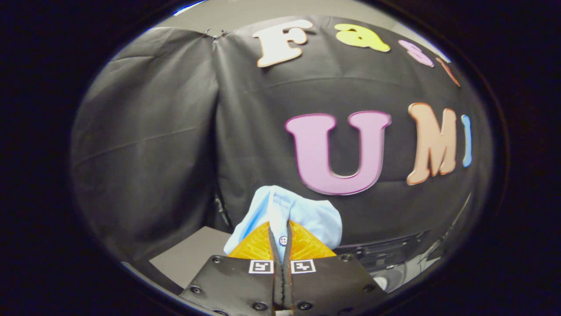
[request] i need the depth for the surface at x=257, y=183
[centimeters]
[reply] 54.6
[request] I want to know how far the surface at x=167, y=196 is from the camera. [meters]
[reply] 0.443
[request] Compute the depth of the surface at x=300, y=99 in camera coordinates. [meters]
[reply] 0.419
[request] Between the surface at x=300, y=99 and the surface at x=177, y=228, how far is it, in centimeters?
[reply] 80.2
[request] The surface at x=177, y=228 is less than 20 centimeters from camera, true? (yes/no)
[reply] no
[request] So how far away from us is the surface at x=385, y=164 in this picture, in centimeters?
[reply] 38.2
